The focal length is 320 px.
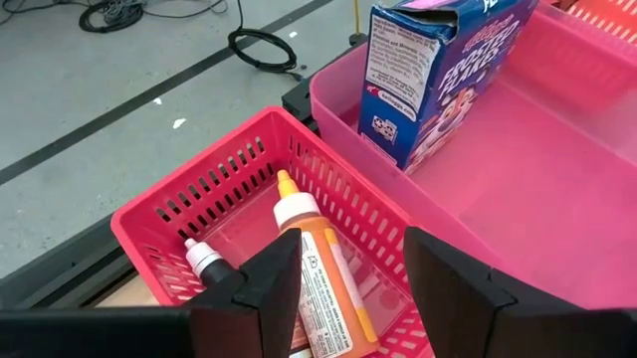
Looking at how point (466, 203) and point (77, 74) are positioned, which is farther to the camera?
point (77, 74)

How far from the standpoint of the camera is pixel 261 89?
4.588ft

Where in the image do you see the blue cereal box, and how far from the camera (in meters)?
(438, 69), 0.141 meters

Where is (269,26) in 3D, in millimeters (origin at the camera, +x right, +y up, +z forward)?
(-261, 785, 1613)

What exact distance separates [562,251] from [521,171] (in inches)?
2.42

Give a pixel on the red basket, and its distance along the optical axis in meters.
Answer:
[214, 189], 0.198 meters

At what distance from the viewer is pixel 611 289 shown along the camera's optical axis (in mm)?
197

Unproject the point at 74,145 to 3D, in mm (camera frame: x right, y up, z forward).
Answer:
(-989, 146, 1276)

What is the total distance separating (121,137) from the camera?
129.0 cm

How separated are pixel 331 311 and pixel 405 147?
0.333 feet

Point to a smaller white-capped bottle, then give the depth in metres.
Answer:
[204, 261], 0.190 metres

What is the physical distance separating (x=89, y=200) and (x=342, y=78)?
128.6cm

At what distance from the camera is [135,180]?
3.920 ft

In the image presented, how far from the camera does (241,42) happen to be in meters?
1.430

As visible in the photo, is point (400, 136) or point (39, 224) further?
point (39, 224)

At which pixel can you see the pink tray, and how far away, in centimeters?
[557,199], 22.7 centimeters

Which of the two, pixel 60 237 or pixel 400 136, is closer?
pixel 400 136

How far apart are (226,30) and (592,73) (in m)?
1.669

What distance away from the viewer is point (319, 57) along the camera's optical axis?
58.93 inches

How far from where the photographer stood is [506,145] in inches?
9.83

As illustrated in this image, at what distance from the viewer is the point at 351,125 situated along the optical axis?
0.833 feet

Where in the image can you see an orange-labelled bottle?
(324, 283)
